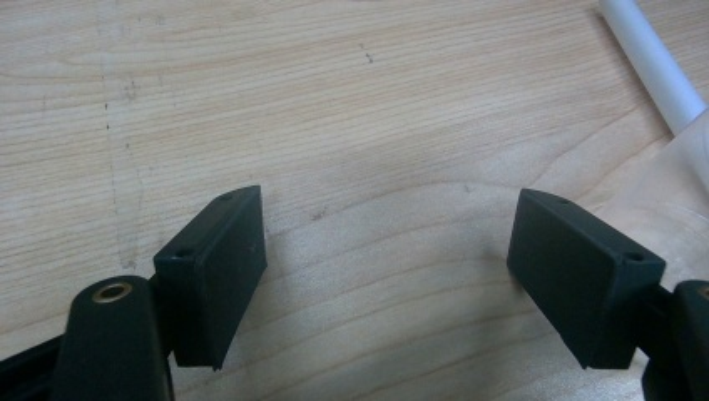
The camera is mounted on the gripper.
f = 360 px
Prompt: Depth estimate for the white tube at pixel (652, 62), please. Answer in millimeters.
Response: About 132mm.

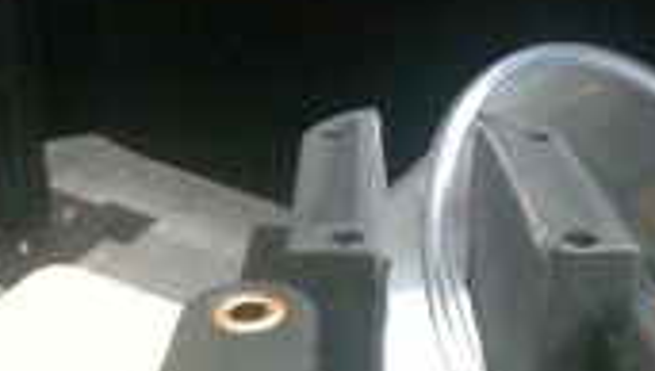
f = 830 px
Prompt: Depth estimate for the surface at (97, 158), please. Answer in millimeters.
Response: About 1829mm.

